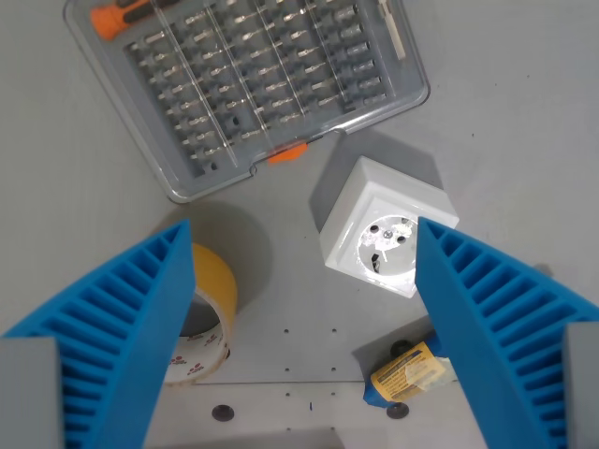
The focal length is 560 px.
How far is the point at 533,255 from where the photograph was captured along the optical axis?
40.0cm

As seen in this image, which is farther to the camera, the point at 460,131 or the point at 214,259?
the point at 214,259

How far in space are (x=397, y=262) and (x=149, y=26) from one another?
19.9cm

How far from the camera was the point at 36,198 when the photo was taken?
0.37 metres

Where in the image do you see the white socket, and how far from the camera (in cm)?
[384,229], 35.1 cm

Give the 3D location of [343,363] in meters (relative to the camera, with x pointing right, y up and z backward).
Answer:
(0.032, -0.103, -0.439)

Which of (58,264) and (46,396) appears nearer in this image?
(46,396)

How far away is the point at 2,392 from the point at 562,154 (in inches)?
14.14

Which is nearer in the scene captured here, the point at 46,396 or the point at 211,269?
the point at 46,396

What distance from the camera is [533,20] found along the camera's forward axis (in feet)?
1.08

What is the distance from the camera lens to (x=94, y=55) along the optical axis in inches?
12.53

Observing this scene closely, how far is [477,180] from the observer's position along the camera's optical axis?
1.226ft

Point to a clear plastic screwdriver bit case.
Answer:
(248, 79)

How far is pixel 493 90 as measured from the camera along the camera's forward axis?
34.7 centimetres

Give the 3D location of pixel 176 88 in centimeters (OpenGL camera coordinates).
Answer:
(-7.3, 8.2, -32.9)

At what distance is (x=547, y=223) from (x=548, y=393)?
32.2 cm

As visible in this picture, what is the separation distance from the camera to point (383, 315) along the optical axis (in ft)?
1.38

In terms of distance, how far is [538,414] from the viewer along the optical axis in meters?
0.09

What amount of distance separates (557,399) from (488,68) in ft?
0.93
